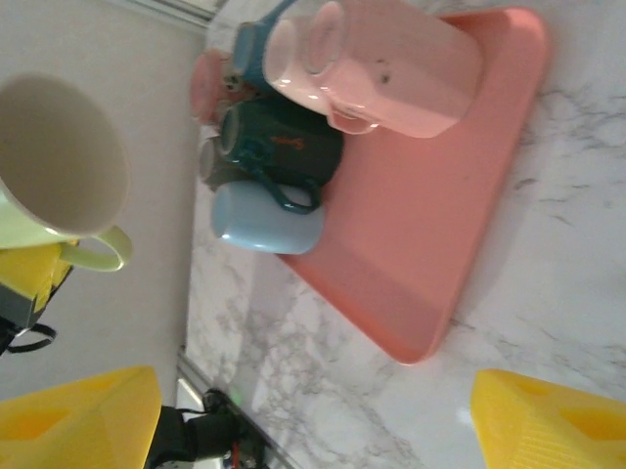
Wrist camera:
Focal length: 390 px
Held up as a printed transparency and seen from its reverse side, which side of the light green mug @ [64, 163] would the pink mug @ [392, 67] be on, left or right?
left
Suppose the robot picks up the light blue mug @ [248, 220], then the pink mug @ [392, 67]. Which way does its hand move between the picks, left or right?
right
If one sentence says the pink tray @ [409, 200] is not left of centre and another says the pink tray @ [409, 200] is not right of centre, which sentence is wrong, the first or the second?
the second
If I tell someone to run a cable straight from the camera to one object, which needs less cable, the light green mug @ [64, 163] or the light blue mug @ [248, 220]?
the light green mug
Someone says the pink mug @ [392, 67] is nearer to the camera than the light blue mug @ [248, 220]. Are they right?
yes
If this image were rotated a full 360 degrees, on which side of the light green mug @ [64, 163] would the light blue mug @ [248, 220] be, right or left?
right
